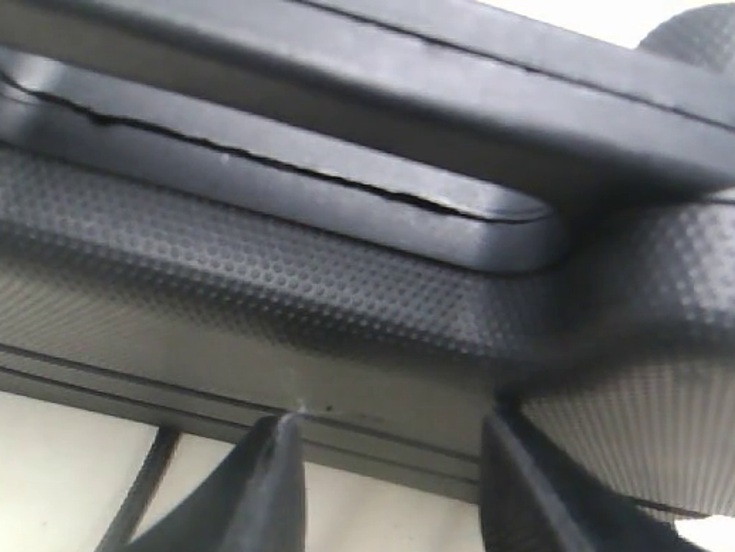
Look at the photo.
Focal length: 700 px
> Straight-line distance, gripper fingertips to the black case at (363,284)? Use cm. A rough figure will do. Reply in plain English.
The distance separating the black case at (363,284) from the fingertips is 4 cm.
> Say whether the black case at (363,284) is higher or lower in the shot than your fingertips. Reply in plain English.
In the shot, the black case at (363,284) appears higher than the fingertips.
